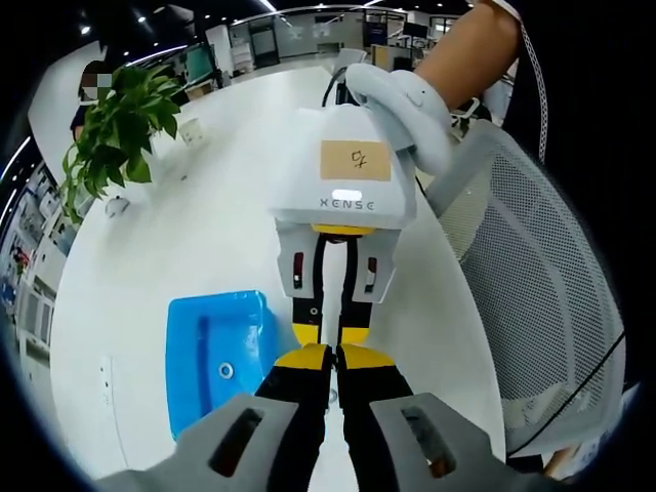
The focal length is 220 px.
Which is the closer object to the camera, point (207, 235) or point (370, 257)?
point (370, 257)

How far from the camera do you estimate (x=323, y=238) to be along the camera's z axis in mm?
153

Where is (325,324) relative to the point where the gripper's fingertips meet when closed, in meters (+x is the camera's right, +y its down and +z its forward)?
(-0.011, 0.026, 0.108)

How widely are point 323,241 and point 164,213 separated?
1.319 ft

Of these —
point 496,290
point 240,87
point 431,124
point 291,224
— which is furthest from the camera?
point 240,87

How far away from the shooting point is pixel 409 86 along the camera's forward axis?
0.203 ft

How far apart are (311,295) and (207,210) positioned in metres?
0.294

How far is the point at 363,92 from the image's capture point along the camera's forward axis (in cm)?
7.2

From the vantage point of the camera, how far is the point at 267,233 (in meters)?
0.298

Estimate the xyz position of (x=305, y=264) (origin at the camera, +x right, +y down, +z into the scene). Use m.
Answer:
(-0.019, 0.013, 0.152)

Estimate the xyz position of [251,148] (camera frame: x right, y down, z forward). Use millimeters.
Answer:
(-189, -230, 445)

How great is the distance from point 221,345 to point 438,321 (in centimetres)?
24.9

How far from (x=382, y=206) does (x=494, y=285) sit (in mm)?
276

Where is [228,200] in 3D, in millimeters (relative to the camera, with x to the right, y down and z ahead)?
(-185, -82, 347)

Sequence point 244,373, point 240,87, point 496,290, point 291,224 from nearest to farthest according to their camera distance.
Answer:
point 291,224 < point 244,373 < point 496,290 < point 240,87

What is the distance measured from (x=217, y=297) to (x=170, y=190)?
38.4 centimetres

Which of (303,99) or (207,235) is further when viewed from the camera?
(303,99)

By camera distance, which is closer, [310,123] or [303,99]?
[310,123]

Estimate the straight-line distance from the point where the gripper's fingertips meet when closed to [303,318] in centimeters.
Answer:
4.9

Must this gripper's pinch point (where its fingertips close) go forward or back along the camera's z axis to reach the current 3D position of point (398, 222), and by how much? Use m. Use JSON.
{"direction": "back", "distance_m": 0.036}

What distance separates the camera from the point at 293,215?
0.081 metres

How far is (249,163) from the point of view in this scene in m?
0.407

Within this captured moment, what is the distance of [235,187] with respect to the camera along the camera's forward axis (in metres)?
0.366

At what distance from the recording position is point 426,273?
248 mm

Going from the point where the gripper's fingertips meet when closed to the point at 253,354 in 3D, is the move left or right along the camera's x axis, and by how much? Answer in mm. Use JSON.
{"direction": "left", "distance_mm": 89}

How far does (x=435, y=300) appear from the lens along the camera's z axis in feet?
0.747

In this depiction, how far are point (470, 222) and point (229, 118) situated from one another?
78.0 cm
